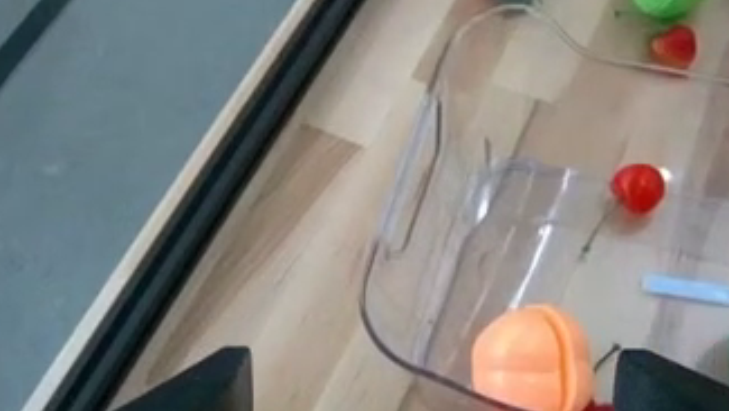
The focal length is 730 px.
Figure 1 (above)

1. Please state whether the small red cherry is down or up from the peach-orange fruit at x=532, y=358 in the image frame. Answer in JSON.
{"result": "up"}
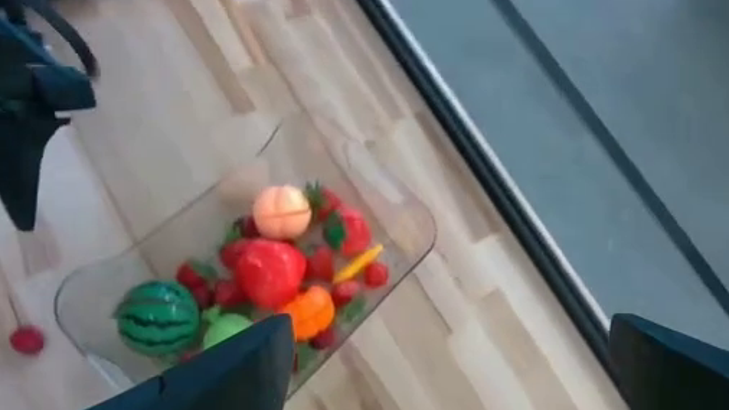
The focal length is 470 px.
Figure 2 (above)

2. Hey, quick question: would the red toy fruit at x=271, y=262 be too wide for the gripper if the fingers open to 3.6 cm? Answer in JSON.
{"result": true}
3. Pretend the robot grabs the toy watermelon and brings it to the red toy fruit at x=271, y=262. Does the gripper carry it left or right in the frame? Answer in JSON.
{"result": "right"}
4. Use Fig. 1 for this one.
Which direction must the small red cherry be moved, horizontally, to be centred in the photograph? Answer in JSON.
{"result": "left"}
